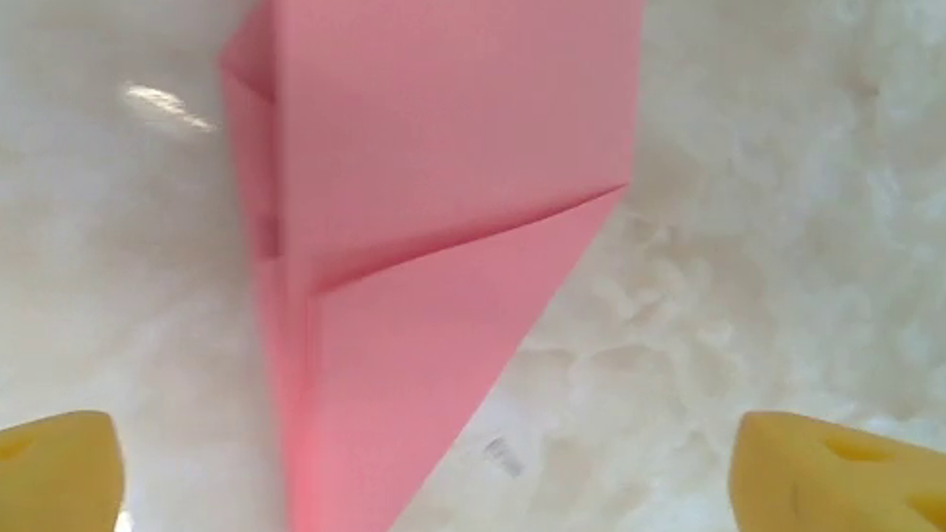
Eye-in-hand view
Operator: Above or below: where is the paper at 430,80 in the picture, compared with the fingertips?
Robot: Above.
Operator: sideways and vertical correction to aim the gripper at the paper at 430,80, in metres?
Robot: Right by 0.001m; up by 0.016m.
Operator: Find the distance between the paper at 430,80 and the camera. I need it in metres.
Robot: 0.167m.
